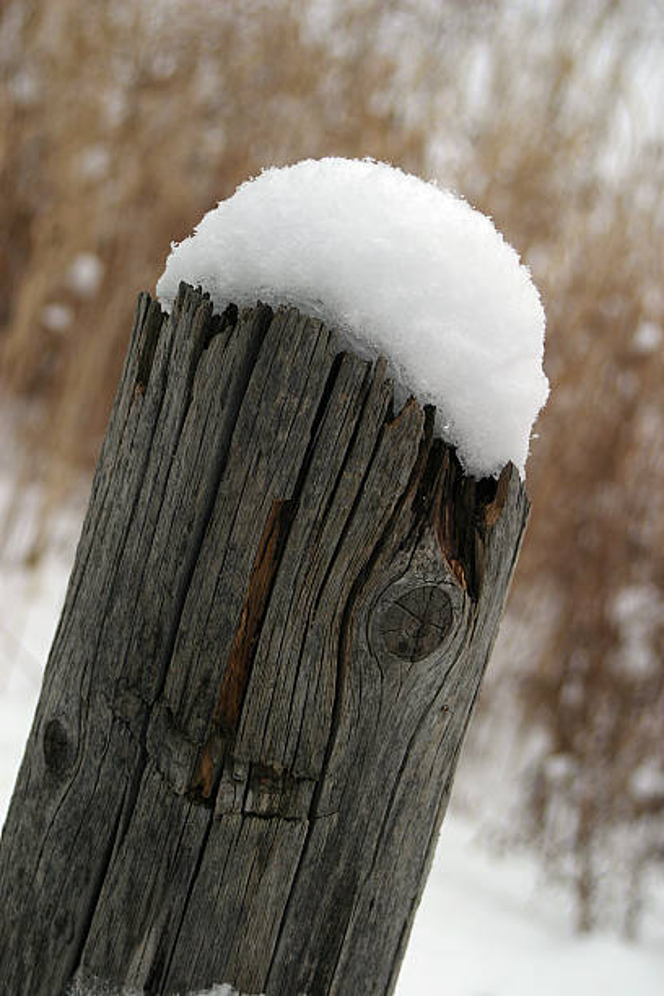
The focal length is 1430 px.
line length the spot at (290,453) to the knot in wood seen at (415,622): 7.4 cm
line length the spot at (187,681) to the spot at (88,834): 7.1 cm
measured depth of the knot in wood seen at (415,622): 50.7 cm
